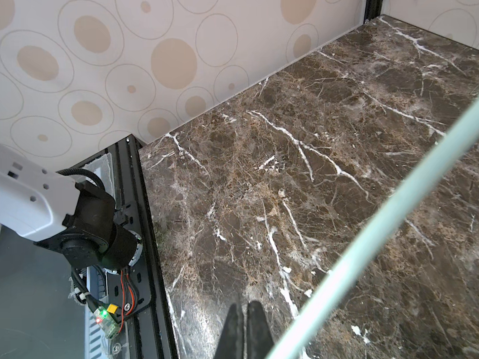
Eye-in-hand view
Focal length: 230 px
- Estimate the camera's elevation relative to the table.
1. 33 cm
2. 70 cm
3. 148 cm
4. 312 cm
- 1
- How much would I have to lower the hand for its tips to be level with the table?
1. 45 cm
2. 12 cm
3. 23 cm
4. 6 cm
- 3
